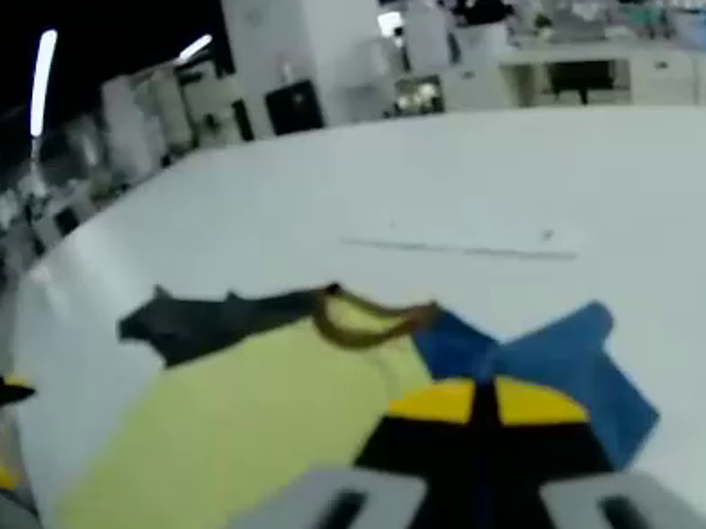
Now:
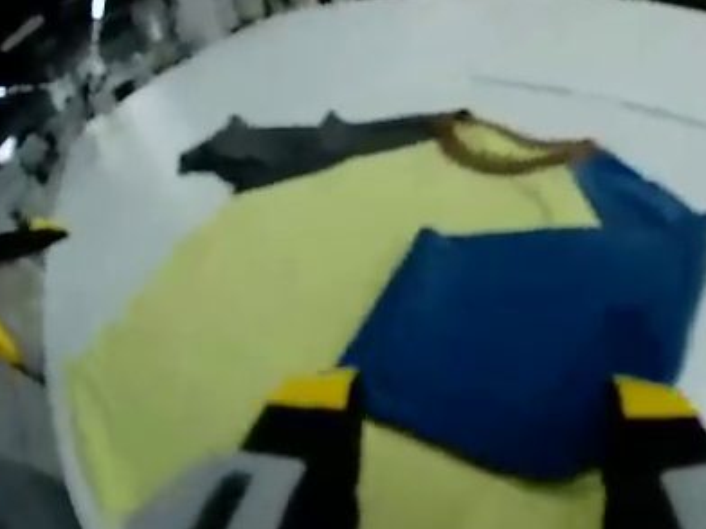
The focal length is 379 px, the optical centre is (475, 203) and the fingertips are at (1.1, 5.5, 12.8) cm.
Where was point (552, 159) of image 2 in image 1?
[401, 329]
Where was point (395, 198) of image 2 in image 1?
[280, 375]
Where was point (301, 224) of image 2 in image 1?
[215, 397]
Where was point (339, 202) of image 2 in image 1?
[241, 378]
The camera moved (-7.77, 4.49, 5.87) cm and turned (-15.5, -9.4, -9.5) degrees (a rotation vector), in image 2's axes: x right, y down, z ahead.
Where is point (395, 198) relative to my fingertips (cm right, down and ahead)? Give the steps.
Match in image 1: (280, 375)
Lens distortion: too large to triangulate
Depth by eye ~ 26.2 cm
Right of the camera = (x - centre x) * depth / focal length = (395 - 475) * 26.2 / 379 = -5.5 cm
Down from the camera = (y - centre y) * depth / focal length = (198 - 203) * 26.2 / 379 = -0.3 cm
Offset = (right, down, depth) - fingertips = (-5.5, -0.3, 26.2) - (1.1, 5.5, 12.8) = (-6.6, -5.8, 13.4) cm
Between the fingers? no
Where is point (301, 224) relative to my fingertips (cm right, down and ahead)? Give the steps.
Match in image 1: (215, 397)
Lens distortion: too large to triangulate
Depth by eye ~ 25.4 cm
Right of the camera ~ -12.6 cm
Down from the camera ~ 1.5 cm
Offset = (right, down, depth) - fingertips = (-12.6, 1.5, 25.4) - (1.1, 5.5, 12.8) = (-13.7, -4.0, 12.6) cm
Between the fingers? no
